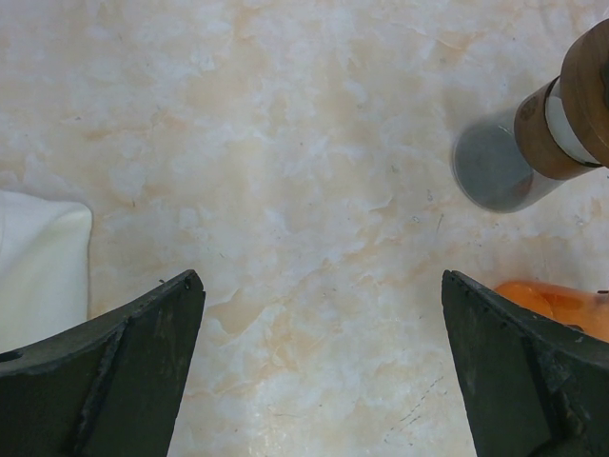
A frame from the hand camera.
Q1. I want to know how far the surface at [417, 361] is from the surface at [599, 437].
A1. About 27.6 cm

Q2. How far from the camera would you say the surface at [599, 437] is?
A2. About 6.3 cm

Q3. I'm wondering how far the surface at [304, 314] is from the surface at [38, 295].
A3. About 17.9 cm

Q4. what is distance of the surface at [233, 85] to the camera
A4. About 34.0 cm

Q5. i need the depth for the surface at [40, 109]
A5. About 31.0 cm

Q6. How far does the camera sit from the surface at [110, 244]?
A6. About 30.2 cm

Q7. Estimate the distance between the camera and the surface at [417, 361].
A7. About 32.6 cm

